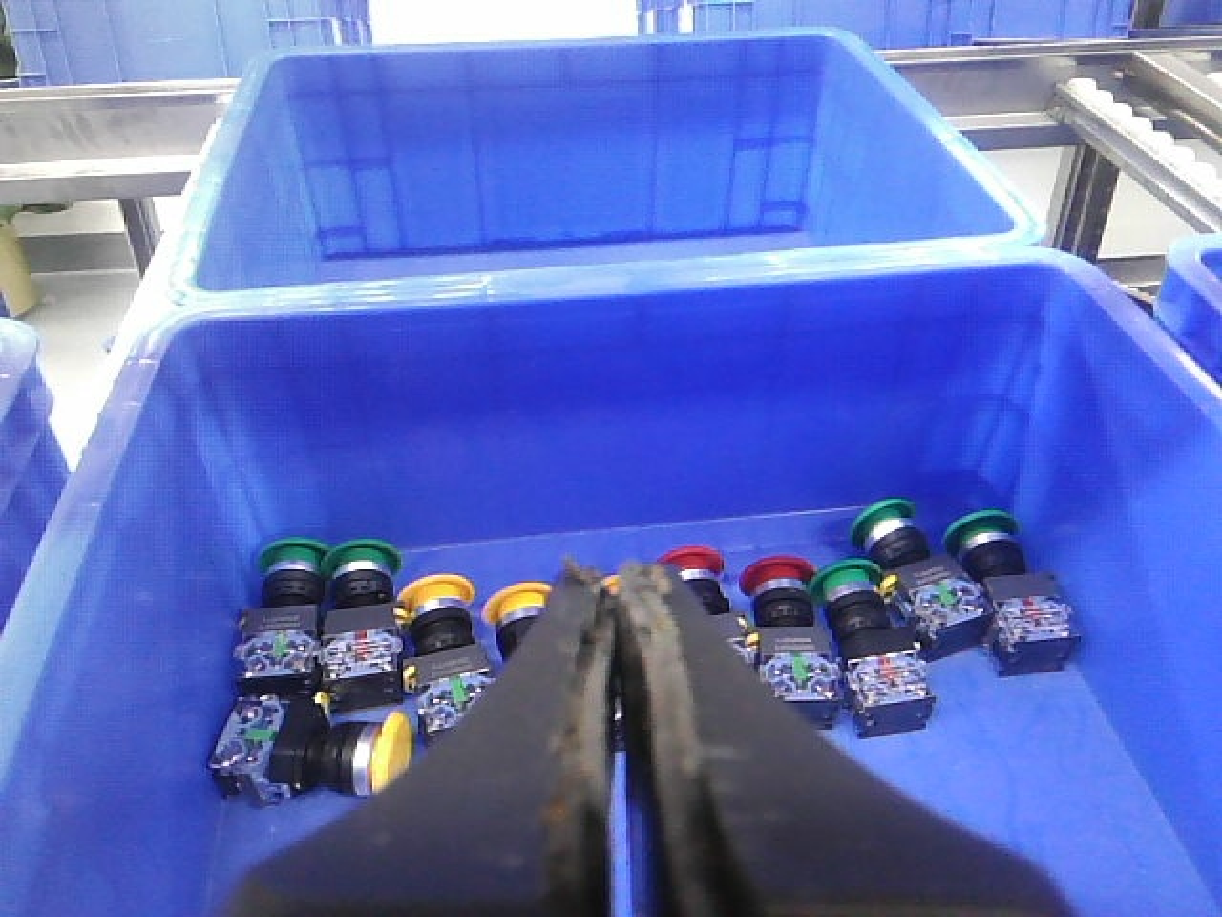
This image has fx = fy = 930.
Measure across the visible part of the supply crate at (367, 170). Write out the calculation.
Physical size ≈ 43.0 cm
Edge pixels: (195, 185), (959, 137)
Size in the image = sqrt((959 - 195)^2 + (185 - 137)^2) = 766 px
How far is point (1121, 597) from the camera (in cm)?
41.7
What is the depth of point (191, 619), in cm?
38.7
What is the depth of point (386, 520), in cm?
49.2
